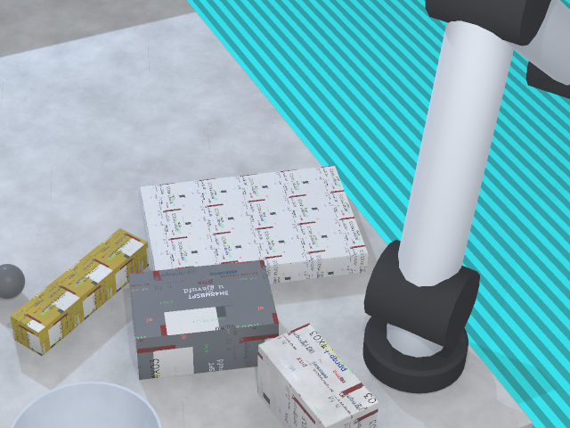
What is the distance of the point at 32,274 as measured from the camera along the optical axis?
1.441 meters

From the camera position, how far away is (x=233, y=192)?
1519mm

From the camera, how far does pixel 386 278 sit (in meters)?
1.264

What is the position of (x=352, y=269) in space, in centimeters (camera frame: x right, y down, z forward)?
(7.9, 6.5, 145.0)

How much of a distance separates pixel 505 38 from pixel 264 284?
0.395m

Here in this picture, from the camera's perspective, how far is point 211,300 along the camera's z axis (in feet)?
4.343

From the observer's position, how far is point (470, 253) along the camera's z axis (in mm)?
2436

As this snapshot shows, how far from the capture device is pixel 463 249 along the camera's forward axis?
124.4cm

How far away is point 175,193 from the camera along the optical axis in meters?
1.513

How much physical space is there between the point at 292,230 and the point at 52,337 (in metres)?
0.311

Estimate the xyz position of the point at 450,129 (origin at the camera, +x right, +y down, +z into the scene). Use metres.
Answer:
(0.156, -0.080, 1.167)

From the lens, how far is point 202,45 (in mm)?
1819

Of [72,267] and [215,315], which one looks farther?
[72,267]

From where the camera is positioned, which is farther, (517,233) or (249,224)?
(517,233)

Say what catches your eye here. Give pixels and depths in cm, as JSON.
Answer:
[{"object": "ball", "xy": [11, 281], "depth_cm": 138.4}, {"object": "box", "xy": [201, 318], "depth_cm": 130.2}]

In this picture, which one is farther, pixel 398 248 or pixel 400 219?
pixel 400 219

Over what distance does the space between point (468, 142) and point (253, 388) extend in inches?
14.12

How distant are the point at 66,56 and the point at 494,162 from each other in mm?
1167
